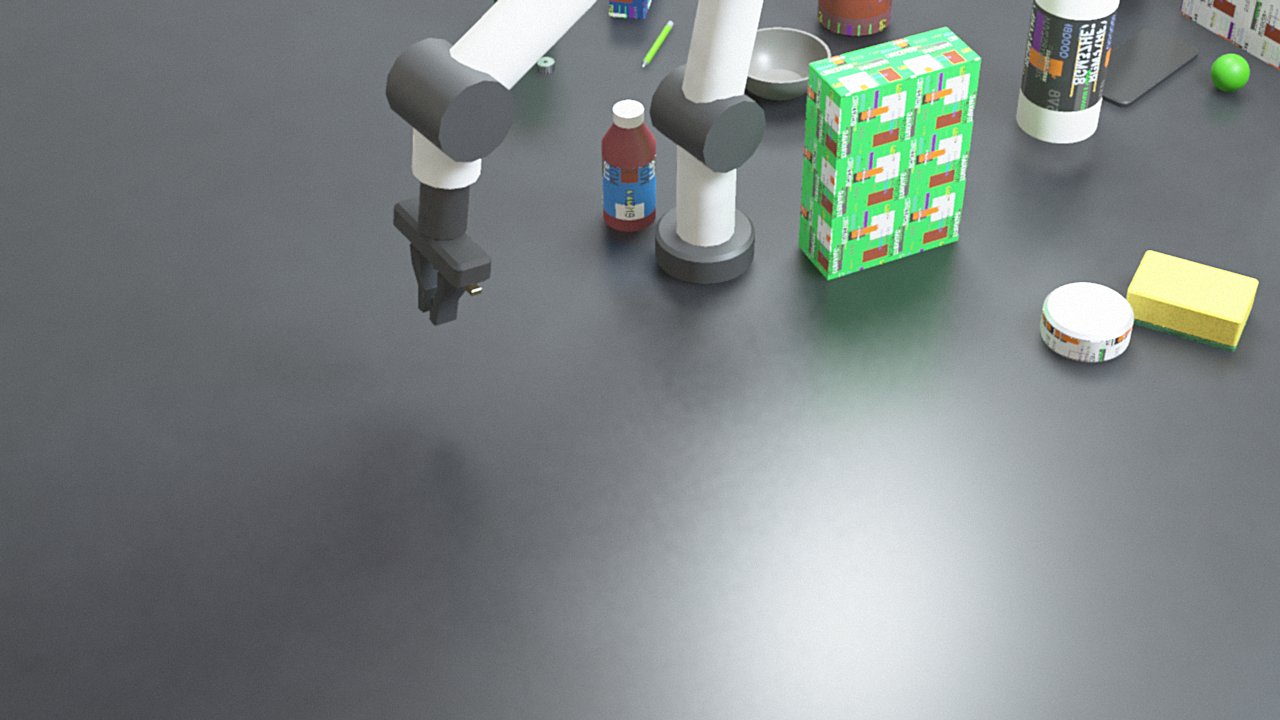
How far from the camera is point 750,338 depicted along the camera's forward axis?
191.3 cm

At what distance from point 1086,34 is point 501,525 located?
83.5 centimetres

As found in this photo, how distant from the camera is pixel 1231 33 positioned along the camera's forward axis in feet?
7.556

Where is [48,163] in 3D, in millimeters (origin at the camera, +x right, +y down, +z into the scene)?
(-639, -212, 2138)

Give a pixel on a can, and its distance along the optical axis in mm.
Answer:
(1086,322), 1874 mm

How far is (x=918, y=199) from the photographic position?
196.5 cm

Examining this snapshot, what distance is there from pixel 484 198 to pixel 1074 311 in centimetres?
62.4

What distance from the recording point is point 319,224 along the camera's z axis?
2.054 metres

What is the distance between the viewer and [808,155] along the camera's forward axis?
6.356 feet

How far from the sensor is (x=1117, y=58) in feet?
7.447

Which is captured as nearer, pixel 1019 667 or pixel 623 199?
pixel 1019 667

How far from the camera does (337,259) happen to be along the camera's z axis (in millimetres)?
2009

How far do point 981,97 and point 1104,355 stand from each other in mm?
459

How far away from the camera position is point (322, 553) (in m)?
1.701

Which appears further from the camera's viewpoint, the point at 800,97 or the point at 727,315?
the point at 800,97

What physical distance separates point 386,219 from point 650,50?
1.370 ft

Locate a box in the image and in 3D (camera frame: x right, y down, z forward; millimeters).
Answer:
(886, 151), at (237, -201, 1905)

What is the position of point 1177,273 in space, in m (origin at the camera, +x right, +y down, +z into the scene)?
(0.522, -0.084, 1.922)

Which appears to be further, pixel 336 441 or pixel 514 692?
pixel 336 441
